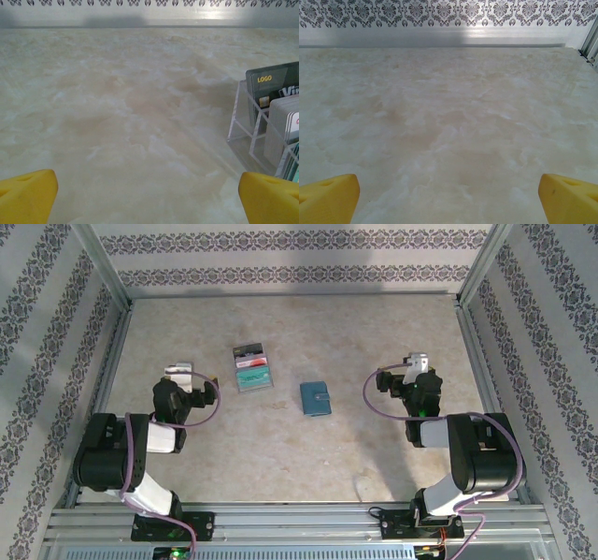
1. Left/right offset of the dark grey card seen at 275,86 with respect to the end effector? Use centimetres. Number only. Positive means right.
+11.6
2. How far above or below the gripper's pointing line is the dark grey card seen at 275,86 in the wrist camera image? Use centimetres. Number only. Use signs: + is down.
-2.1
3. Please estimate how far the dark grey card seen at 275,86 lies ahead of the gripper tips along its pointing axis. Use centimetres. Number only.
9.1
